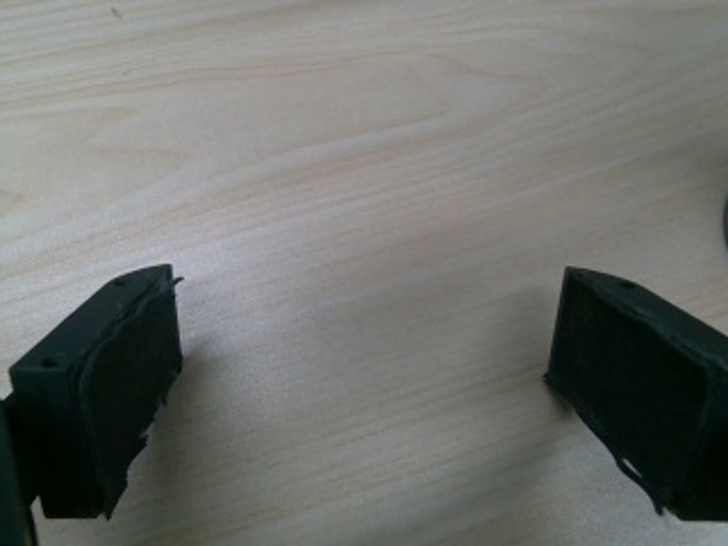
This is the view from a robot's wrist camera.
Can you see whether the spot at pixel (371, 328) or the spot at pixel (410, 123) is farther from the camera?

My answer is the spot at pixel (410, 123).

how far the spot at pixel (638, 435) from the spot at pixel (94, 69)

roughly 163 millimetres

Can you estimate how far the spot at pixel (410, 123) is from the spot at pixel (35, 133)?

Approximately 105 millimetres.

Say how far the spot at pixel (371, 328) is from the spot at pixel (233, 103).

roughly 78 millimetres

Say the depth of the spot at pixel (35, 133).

130 millimetres from the camera.

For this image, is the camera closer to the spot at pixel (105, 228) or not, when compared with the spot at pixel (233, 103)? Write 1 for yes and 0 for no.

1

